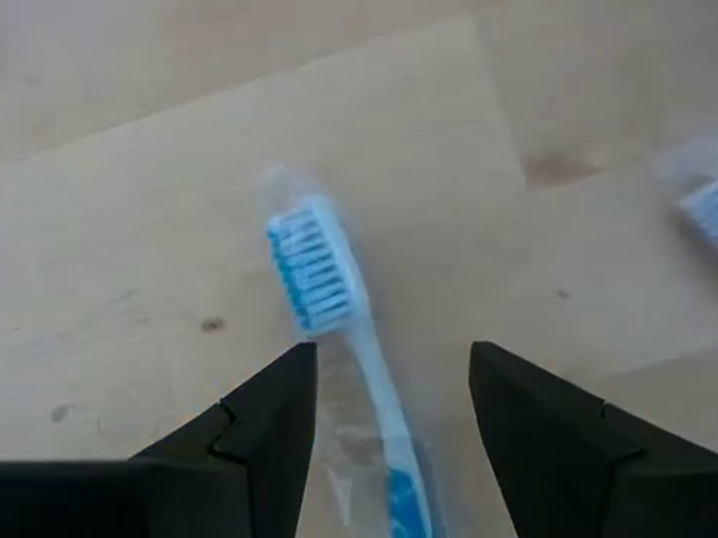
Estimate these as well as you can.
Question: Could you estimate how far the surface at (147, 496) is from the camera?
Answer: Approximately 36 mm

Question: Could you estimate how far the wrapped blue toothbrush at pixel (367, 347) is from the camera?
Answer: Approximately 116 mm

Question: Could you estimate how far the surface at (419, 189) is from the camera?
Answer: Approximately 116 mm

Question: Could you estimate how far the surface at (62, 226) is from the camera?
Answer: Approximately 121 mm

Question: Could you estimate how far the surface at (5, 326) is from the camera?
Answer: Approximately 122 mm

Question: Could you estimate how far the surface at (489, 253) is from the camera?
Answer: Approximately 115 mm

